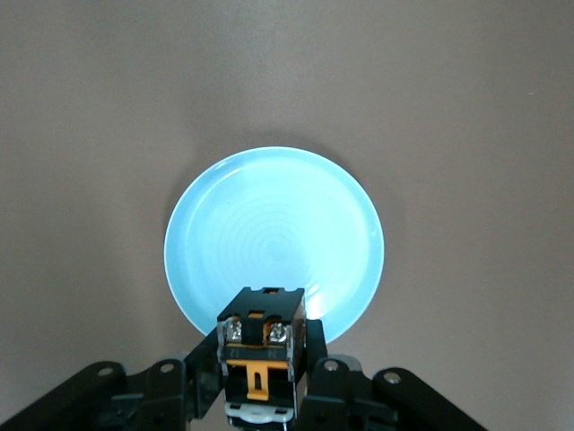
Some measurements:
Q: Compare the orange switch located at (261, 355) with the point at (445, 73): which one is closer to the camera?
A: the orange switch located at (261, 355)
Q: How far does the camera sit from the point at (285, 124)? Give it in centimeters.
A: ~29.0cm
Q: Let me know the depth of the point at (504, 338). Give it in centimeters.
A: ~35.4cm
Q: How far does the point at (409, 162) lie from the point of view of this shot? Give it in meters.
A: ~0.307m
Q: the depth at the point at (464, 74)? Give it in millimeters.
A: ~294mm
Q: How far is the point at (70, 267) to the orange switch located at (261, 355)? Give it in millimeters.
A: ~257mm
